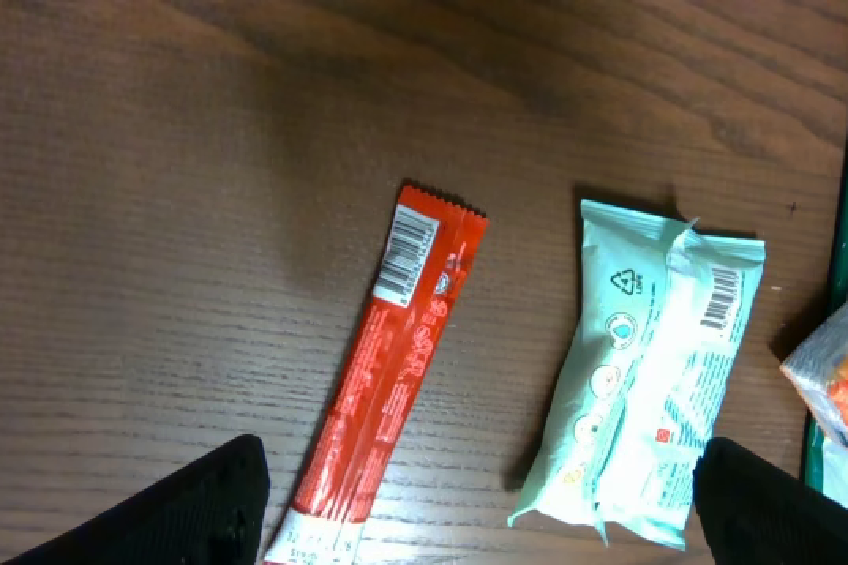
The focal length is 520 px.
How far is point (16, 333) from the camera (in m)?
0.164
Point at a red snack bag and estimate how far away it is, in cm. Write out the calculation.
Location: (436, 231)
Edge pixels: (342, 377), (411, 403)
Size in pixels = sqrt((411 - 342)^2 + (403 - 377)^2) = 74 px
True size ≈ 2.7 cm
Depth = focal length * true size / size in pixels = 520 * 2.7 / 74 = 19.0 cm
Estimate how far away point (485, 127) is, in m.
0.186
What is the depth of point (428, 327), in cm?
18.6
